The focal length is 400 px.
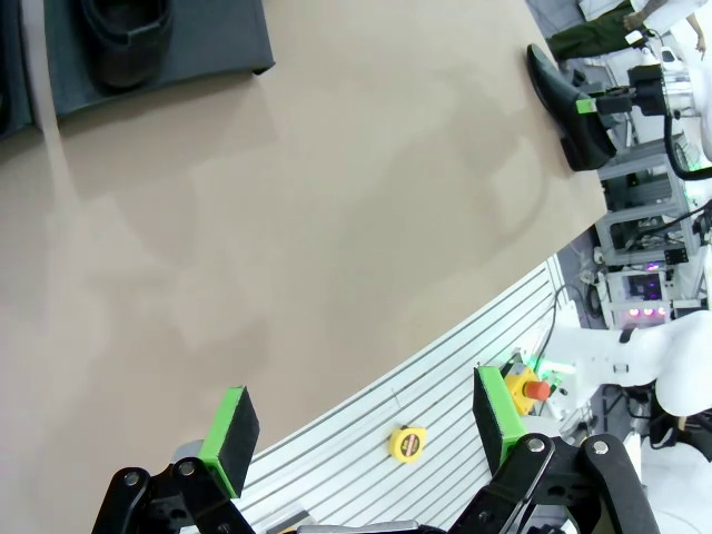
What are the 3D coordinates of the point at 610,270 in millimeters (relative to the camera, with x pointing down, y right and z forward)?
(-21, 1760, 2440)

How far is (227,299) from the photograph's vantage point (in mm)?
381

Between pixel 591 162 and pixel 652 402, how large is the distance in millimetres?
2427

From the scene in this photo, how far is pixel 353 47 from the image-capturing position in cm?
47.1

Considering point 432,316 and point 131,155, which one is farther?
point 432,316

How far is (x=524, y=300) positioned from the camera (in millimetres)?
804

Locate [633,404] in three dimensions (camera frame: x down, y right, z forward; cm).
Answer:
(103.2, 218.6, 256.0)

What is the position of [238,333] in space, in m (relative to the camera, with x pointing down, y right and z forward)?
(0.058, -0.116, 0.384)

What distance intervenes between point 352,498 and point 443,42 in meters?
0.74

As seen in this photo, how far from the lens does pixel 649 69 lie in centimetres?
47.9

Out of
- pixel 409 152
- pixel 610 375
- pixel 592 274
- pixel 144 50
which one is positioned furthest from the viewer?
pixel 592 274

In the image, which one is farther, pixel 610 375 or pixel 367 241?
pixel 610 375

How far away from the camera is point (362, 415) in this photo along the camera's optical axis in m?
0.60

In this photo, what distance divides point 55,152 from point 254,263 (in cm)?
23.5

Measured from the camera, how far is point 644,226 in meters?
2.25

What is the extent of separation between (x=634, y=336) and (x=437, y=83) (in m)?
0.58

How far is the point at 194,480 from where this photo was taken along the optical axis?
9.1 centimetres

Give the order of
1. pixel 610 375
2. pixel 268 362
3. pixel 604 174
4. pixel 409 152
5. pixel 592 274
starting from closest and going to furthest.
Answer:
1. pixel 268 362
2. pixel 409 152
3. pixel 610 375
4. pixel 604 174
5. pixel 592 274

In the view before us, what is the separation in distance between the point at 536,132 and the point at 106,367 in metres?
0.74

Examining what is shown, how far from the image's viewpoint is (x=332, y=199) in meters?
0.44

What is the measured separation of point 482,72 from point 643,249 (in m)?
2.35

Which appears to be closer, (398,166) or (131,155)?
(131,155)

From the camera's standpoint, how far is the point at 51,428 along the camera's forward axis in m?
0.28
